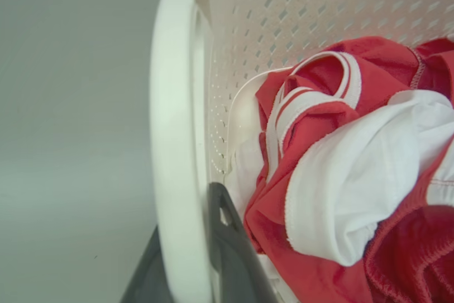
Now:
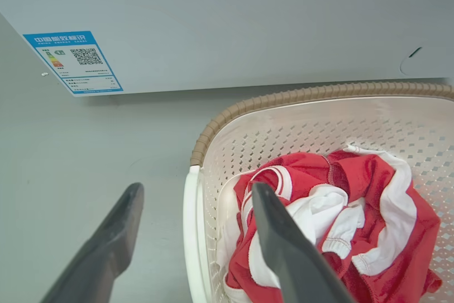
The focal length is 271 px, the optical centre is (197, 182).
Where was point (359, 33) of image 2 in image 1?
out of view
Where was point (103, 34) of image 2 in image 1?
out of view
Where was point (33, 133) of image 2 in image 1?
out of view
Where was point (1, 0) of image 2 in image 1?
out of view
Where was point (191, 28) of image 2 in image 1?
out of view
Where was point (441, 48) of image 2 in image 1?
out of view
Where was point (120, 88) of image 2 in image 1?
out of view
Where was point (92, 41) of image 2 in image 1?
out of view
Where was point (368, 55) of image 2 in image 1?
out of view
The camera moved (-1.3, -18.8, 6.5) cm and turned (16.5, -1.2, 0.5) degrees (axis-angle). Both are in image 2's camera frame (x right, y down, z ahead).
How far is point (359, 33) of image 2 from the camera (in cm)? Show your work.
Match in image 1: out of view, so can't triangulate
Estimated depth ≈ 28.1 cm
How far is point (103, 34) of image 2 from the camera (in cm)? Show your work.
Match in image 1: out of view, so can't triangulate
Estimated depth ≈ 27.3 cm
